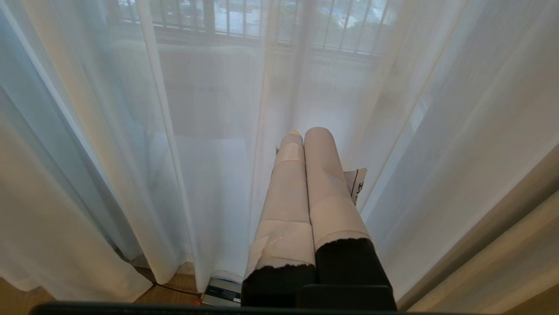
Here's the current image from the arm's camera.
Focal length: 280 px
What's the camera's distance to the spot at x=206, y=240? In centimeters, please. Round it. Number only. 89
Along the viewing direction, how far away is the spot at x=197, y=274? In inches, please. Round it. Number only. 37
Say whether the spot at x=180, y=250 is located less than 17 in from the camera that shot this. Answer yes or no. No
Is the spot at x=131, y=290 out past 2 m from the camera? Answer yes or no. No
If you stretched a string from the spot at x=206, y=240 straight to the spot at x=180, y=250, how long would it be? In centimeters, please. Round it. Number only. 23
